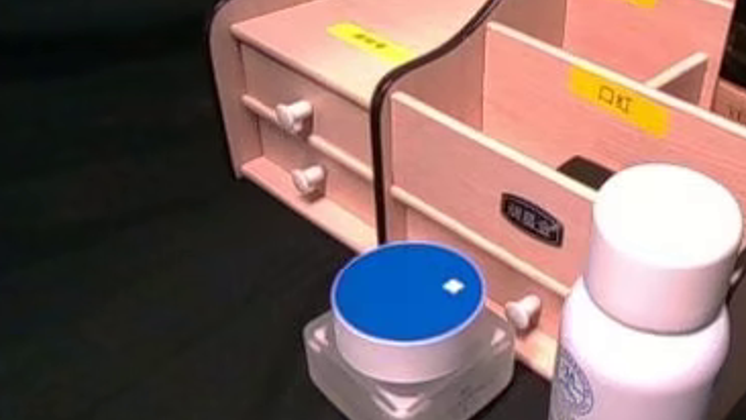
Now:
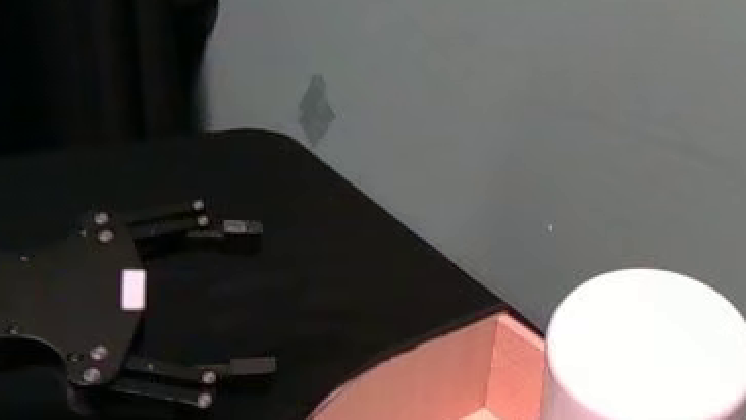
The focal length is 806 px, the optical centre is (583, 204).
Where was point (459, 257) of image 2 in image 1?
out of view
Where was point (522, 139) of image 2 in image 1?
out of view
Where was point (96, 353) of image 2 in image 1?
out of view
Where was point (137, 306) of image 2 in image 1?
out of view
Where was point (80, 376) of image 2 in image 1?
out of view
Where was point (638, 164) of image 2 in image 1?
out of view
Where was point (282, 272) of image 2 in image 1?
out of view
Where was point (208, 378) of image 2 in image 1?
out of view
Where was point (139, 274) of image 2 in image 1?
out of view
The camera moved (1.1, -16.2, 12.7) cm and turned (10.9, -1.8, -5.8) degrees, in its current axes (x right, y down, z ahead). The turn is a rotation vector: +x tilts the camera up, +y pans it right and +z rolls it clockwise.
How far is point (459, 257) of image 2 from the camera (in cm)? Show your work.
Same point in image 1: out of view, so can't triangulate
Estimated depth ≈ 67.4 cm
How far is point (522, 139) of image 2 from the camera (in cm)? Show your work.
Same point in image 1: out of view, so can't triangulate
Estimated depth ≈ 58.9 cm
